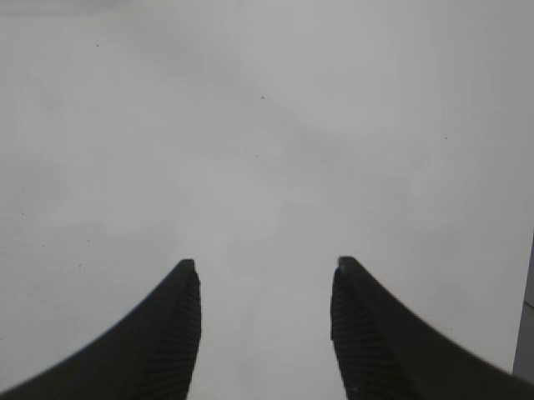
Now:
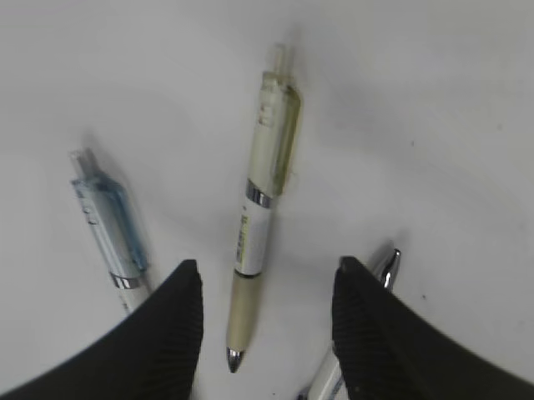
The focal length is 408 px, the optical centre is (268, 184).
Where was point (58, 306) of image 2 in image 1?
out of view
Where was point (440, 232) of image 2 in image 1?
out of view
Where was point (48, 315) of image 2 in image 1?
out of view
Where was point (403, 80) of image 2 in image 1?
out of view
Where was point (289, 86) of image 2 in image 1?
out of view
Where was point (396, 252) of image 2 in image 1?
out of view
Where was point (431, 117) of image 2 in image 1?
out of view
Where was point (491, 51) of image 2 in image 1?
out of view
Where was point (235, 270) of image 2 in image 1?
out of view
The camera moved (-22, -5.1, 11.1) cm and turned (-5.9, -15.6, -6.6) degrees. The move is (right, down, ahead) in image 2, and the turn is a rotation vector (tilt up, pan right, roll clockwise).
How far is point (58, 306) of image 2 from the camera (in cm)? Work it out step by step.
Same point in image 1: out of view, so can't triangulate
Depth by eye ≈ 19.5 cm
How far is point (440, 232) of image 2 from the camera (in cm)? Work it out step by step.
Same point in image 1: out of view, so can't triangulate
Depth by eye ≈ 16.8 cm
